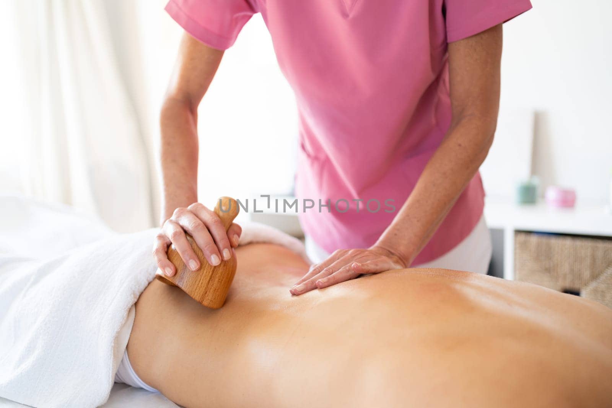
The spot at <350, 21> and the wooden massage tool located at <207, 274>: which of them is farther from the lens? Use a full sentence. In this photo, of the spot at <350, 21> and the wooden massage tool located at <207, 274>, the more distant one is the spot at <350, 21>.
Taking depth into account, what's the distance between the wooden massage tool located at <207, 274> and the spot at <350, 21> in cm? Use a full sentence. The real-world distance between the wooden massage tool located at <207, 274> and the spot at <350, 21> is approximately 49 centimeters.
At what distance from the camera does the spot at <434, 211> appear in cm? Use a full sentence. The z-distance from the camera to the spot at <434, 211> is 120 centimeters.
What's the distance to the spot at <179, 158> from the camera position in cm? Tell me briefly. The scene depth at the spot at <179, 158> is 137 centimeters.
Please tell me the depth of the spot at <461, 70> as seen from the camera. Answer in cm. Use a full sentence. As far as I can tell, the spot at <461, 70> is 124 centimeters from the camera.
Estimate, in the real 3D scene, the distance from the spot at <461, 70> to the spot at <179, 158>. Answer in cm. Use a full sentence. A straight line from the spot at <461, 70> to the spot at <179, 158> would be 52 centimeters long.
